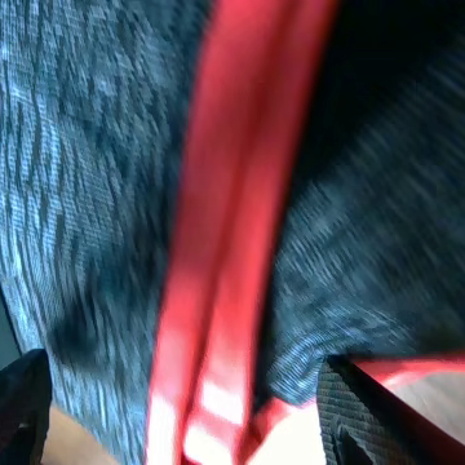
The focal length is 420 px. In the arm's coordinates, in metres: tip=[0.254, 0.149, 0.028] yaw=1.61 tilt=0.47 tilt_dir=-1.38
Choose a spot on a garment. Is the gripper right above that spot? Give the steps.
Garment: pixel (437, 260)
Going straight down, the gripper lands at: (224, 322)
Error right in the image ≈ 0.044 m
Error up in the image ≈ 0.028 m
Image right, in the arm's axes = (cos(yaw), sin(yaw)) = (cos(1.61), sin(1.61)) = (-0.039, 0.999)
Image up, in the arm's axes = (-sin(yaw), cos(yaw)) = (-0.999, -0.039)
Move = error right × image right + error up × image up = 0.044 × (-0.039, 0.999) + 0.028 × (-0.999, -0.039) = (-0.030, 0.043) m
New position = tip + move = (0.254, 0.149) + (-0.030, 0.043) = (0.224, 0.192) m
Length of the move = √((-0.030)² + 0.043²) = 0.052 m
Lined up (within 0.02 m)? 0.052 ≥ 0.02, so no
